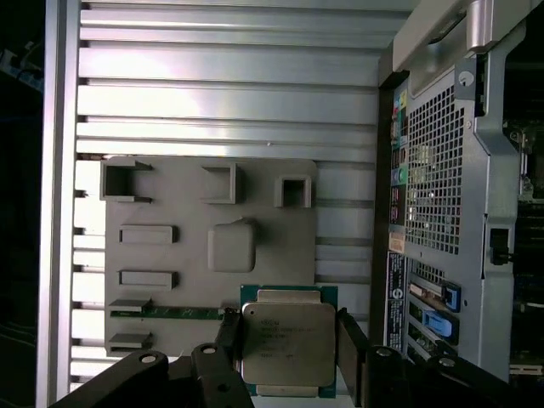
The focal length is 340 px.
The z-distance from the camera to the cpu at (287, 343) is 151 millimeters.
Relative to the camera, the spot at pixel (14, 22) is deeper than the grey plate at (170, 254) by 836 millimeters.
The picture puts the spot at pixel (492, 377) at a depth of 95 millimeters.
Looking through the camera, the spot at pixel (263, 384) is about 152 millimeters away.
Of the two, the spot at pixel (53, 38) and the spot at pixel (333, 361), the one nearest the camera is the spot at pixel (333, 361).
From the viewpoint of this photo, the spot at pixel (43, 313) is 356 millimeters away.
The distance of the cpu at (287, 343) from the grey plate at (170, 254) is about 227 millimeters.
